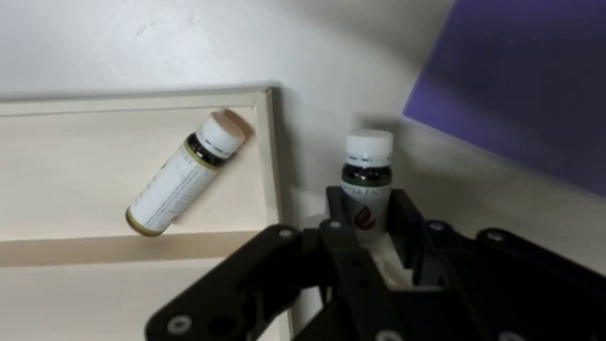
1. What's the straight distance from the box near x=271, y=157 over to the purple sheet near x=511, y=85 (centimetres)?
roughly 13.1 cm
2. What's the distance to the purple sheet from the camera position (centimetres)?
roughly 18.2 cm
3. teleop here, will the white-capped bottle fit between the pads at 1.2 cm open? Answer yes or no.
no
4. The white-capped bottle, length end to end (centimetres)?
roughly 8.3 cm
